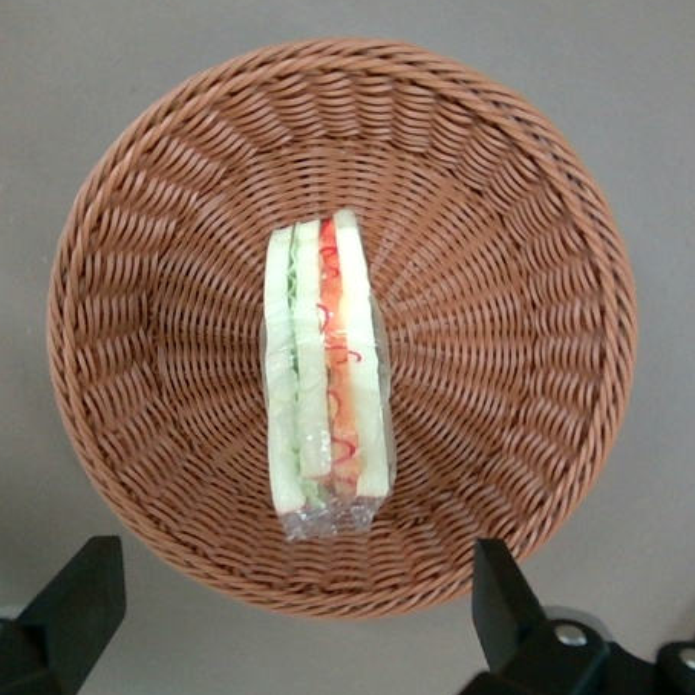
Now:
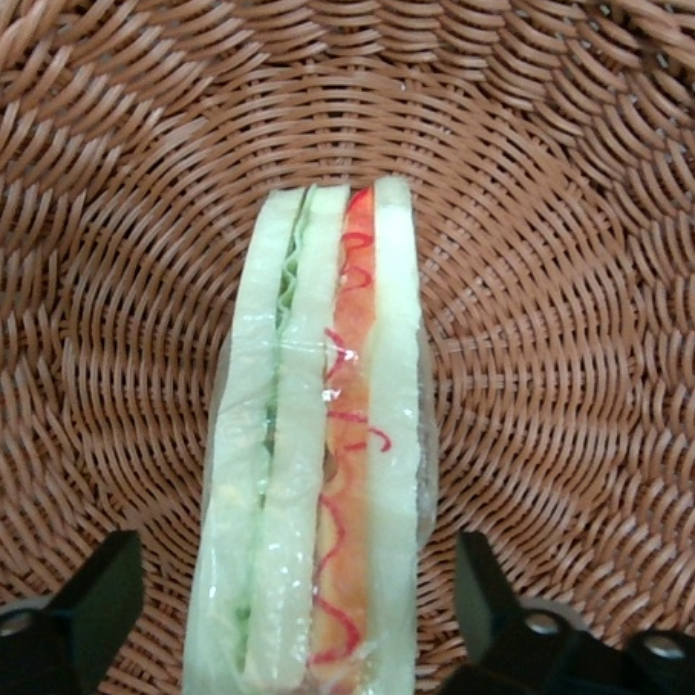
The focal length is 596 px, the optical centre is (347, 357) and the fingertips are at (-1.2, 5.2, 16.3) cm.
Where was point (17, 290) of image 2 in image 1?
[127, 319]
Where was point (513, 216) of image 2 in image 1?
[425, 219]
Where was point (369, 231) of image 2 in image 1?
[334, 245]
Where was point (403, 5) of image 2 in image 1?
[332, 109]
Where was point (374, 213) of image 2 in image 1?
[335, 233]
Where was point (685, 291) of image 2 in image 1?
[540, 247]
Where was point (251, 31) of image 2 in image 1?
[245, 138]
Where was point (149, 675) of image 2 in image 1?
[247, 553]
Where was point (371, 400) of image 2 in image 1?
[347, 337]
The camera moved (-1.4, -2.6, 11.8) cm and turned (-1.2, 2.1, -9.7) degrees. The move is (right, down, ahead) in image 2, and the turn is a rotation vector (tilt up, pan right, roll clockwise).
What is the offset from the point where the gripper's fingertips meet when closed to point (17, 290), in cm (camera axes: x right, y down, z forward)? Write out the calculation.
Same point in image 1: (127, 319)
Lens distortion: small
Corrected for the turn = (127, 319) rotated by (1.2, -2.1, 9.7) degrees = (112, 267)
Parallax in x = 112 - 17 = 95 px
Pixels from centre = 112 - 347 = -235 px
Depth = (focal length * move right - pixels from centre * move ahead) / parallax = (596 * (-1.4) - (-235) * 11.8) / 95 = (-834.4 - (-2773)) / 95 = 1938.6 / 95 = 20.4 cm
Right of the camera = (x - centre x) * depth / focal length = (17 - 347) * 20.4 / 596 = -11.3 cm
Down from the camera = (y - centre y) * depth / focal length = (290 - 357) * 20.4 / 596 = -2.3 cm
Offset = (right, down, depth) - fingertips = (-11.3, -2.3, 20.4) - (-1.2, 5.2, 16.3) = (-10.1, -7.5, 4.1) cm
Would closing now pinch that exact spot? no
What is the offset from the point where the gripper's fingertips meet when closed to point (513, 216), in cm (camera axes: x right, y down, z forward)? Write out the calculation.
Same point in image 1: (425, 219)
Lens distortion: small
Corrected for the turn = (425, 219) rotated by (1.2, -2.1, 9.7) degrees = (426, 220)
Parallax in x = 426 - 513 = -87 px
Pixels from centre = 426 - 347 = 79 px
Depth = (focal length * move right - pixels from centre * move ahead) / parallax = (596 * (-1.4) - 79 * 11.8) / (-87) = (-834.4 - 932.2) / (-87) = -1766.6 / (-87) = 20.3 cm
Right of the camera = (x - centre x) * depth / focal length = (513 - 347) * 20.3 / 596 = 5.7 cm
Down from the camera = (y - centre y) * depth / focal length = (216 - 357) * 20.3 / 596 = -4.8 cm
Offset = (right, down, depth) - fingertips = (5.7, -4.8, 20.3) - (-1.2, 5.2, 16.3) = (6.9, -10.0, 4.0) cm
Would closing now pinch that exact spot? no
